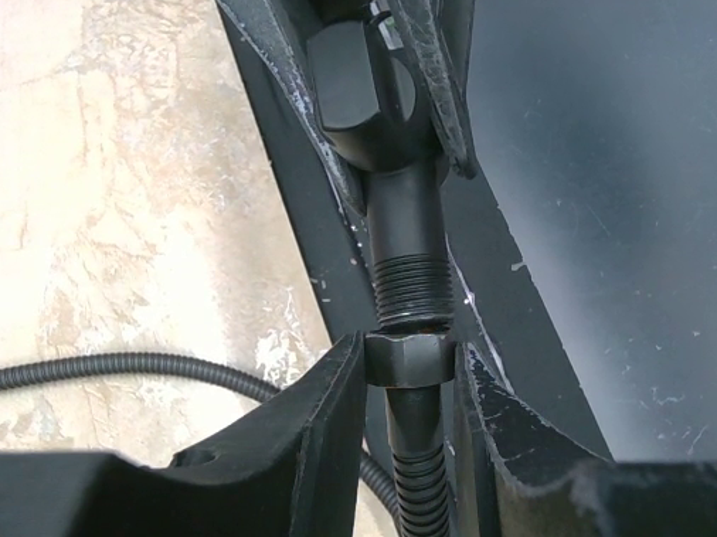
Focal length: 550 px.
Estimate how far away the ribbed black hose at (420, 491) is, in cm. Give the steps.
Actual size ~ 1.3 cm
Opposite edges: (396, 493), (444, 490)
Size in the image = sqrt((444 - 396)**2 + (493 - 490)**2) = 48 px
Distance from the camera = focal length * actual size / size in the image = 550 * 1.3 / 48 = 14.9 cm
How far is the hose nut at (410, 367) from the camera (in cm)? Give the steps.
Actual size ~ 1.3 cm
Opposite edges: (410, 335), (410, 388)
Size in the image = 388 - 335 = 53 px
Distance from the camera = focal length * actual size / size in the image = 550 * 1.3 / 53 = 13.5 cm
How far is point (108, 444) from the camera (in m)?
0.342
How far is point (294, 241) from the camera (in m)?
0.402
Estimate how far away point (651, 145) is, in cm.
46.0
